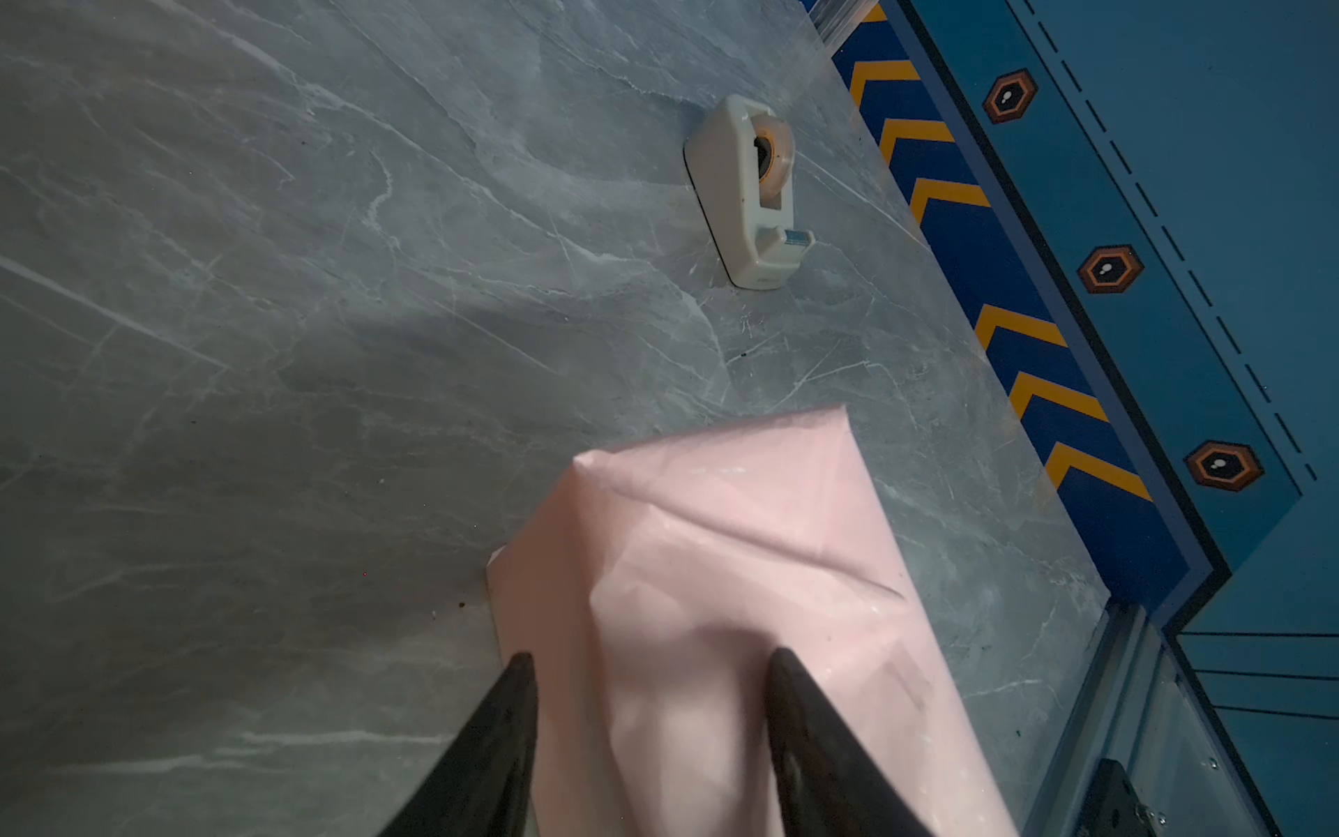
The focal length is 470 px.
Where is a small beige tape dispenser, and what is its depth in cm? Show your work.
Pixel: (741, 146)
Opposite edges: (703, 210), (790, 177)
Apparent span = sqrt((790 - 703)^2 + (210 - 177)^2) = 93 px
True span ≈ 6.1 cm
Depth = focal length * true span / apparent span = 470 * 6.1 / 93 = 30.8 cm
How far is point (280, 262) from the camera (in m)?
0.192
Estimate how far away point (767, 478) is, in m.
0.105
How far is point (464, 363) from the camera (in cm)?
21.7
